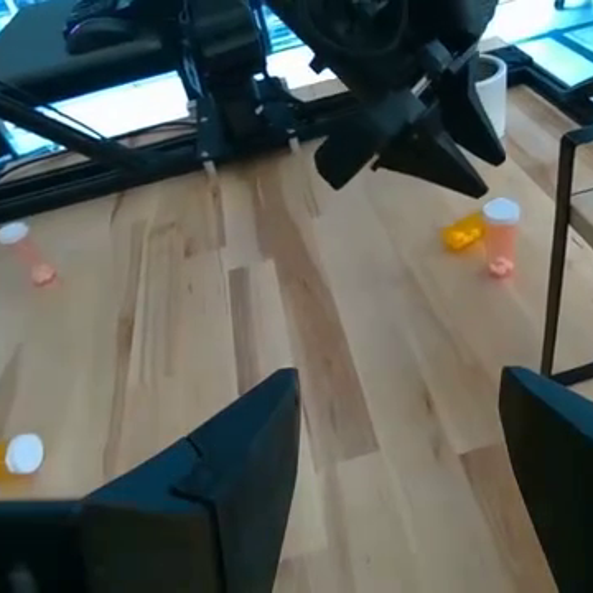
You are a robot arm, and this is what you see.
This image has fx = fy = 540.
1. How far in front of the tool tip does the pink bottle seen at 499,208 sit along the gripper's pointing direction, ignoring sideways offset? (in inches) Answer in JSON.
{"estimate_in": 12.1}
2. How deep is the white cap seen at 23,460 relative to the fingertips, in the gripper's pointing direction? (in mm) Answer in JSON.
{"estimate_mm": 205}
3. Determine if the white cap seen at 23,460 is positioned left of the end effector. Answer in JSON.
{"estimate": true}
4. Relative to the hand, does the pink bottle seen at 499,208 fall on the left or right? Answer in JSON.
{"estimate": "right"}
